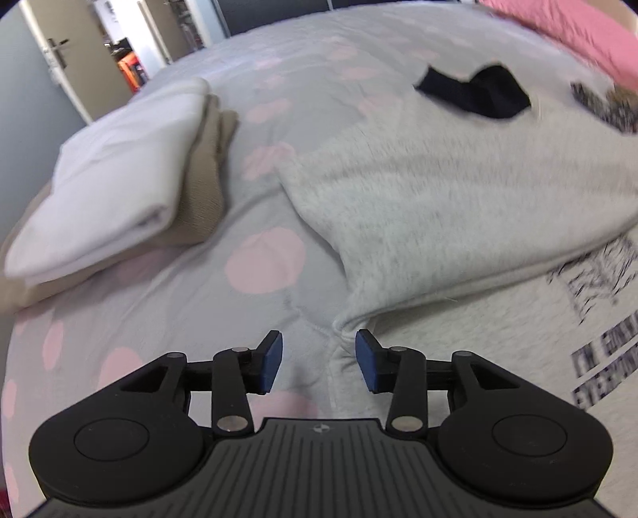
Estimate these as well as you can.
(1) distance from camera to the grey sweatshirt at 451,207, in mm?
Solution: 224 mm.
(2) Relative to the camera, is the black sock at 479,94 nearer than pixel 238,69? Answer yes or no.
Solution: Yes.
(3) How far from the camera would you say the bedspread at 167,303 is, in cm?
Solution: 25.3 cm.
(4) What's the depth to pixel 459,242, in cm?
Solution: 18.3 cm.
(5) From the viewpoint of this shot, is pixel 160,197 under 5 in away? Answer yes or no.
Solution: No.
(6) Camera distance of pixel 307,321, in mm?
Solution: 219 mm.
